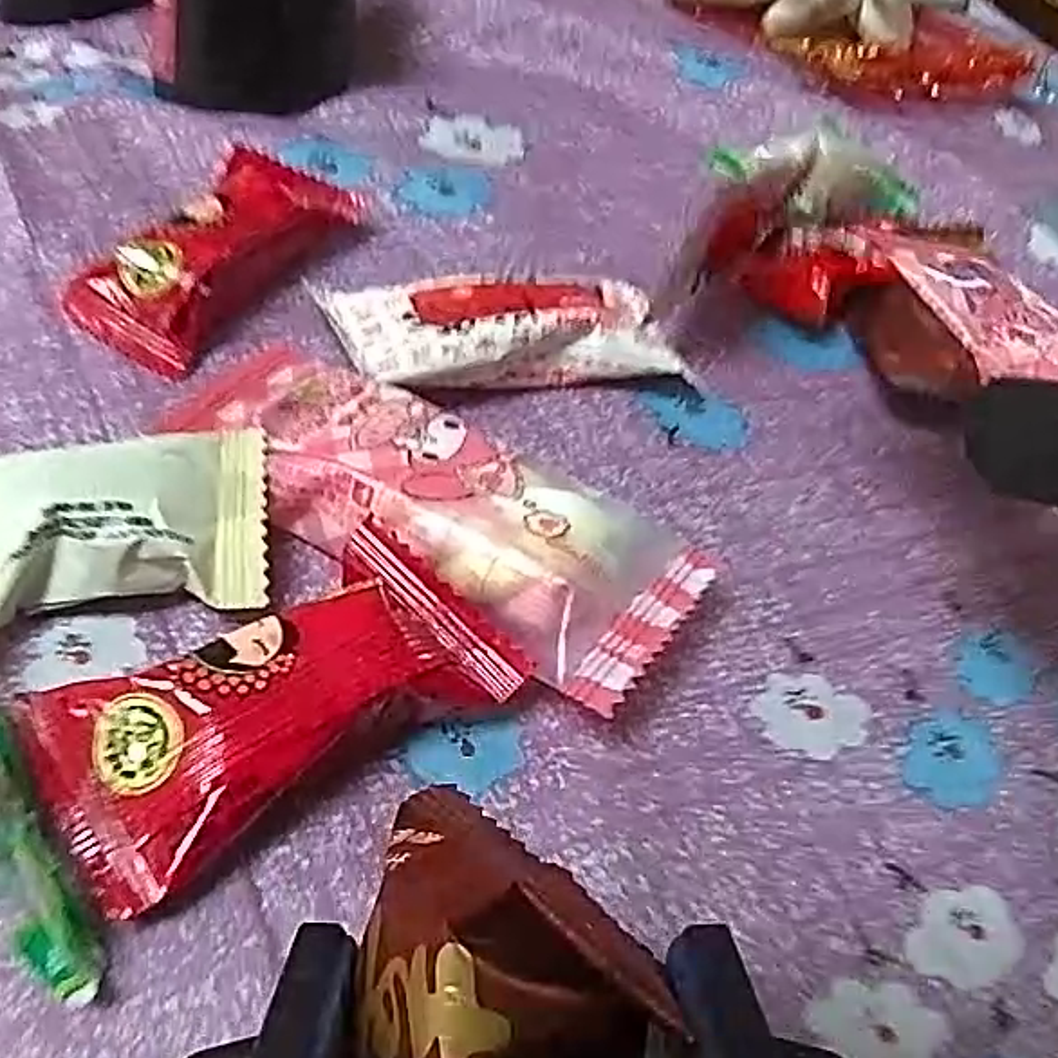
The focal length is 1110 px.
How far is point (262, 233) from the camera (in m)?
0.22
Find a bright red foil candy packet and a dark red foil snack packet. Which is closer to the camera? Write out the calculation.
Bright red foil candy packet: pixel (157, 768), depth ~ 14.3 cm
Dark red foil snack packet: pixel (508, 1002), depth ~ 10.0 cm
Comparison: 10.0 < 14.3
Answer: dark red foil snack packet
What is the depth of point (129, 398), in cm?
20.3
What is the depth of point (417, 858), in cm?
11.5
